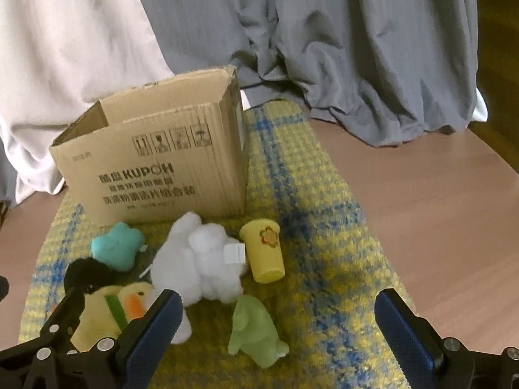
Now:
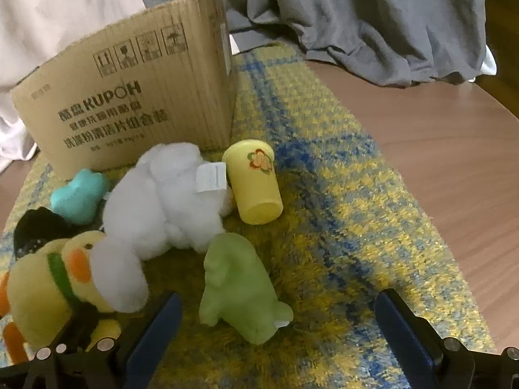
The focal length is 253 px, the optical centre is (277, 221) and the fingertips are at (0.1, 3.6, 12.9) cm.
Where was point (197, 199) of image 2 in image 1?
[224, 268]
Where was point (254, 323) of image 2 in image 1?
[263, 354]
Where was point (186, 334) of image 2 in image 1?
[214, 360]
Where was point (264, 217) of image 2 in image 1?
[271, 278]
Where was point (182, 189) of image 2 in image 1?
[213, 260]
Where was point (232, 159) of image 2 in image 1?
[248, 234]
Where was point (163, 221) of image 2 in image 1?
[199, 281]
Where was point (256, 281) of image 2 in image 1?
[266, 328]
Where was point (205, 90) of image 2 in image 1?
[226, 175]
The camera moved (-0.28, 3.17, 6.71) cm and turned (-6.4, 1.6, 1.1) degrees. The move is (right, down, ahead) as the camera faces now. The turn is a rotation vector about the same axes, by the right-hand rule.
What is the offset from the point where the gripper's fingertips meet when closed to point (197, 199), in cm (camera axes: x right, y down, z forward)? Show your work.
Same point in image 1: (224, 268)
Lens distortion: too large to triangulate
Estimated depth ~ 14.4 cm
Right of the camera ~ -4.7 cm
Down from the camera ~ -1.3 cm
From the fingertips = (right, down, depth) - fingertips = (-4.7, -1.3, 14.4) - (0.1, 3.6, 12.9) = (-4.8, -4.9, 1.5) cm
Would the fingertips close on that exact spot? no
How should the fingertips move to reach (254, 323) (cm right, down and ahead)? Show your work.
Same point in image 1: (263, 354)
Lens distortion: too large to triangulate
Estimated depth ~ 11.7 cm
Right of the camera ~ -1.1 cm
Down from the camera ~ 5.1 cm
From the fingertips = (right, down, depth) - fingertips = (-1.1, 5.1, 11.7) - (0.1, 3.6, 12.9) = (-1.2, 1.5, -1.2) cm
Would the fingertips close on that exact spot? maybe
